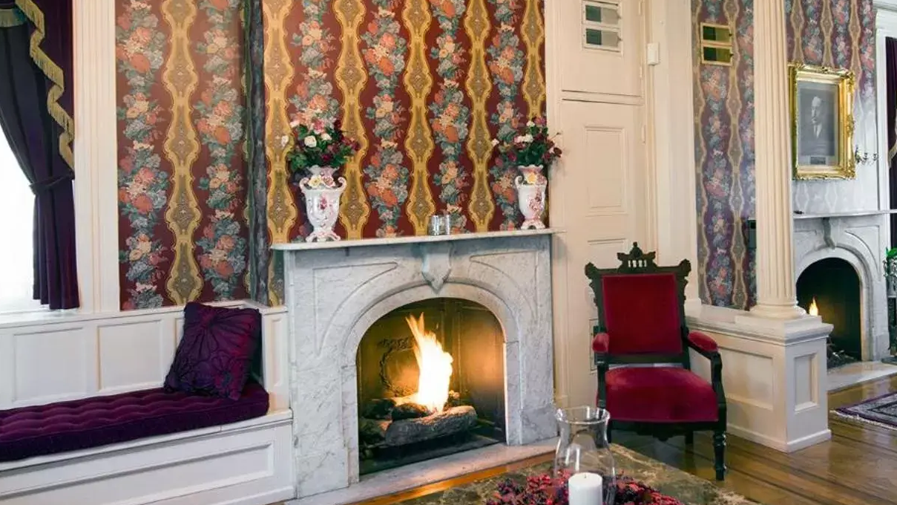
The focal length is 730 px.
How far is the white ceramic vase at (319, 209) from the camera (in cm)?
366.8
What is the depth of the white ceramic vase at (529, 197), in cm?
435.2
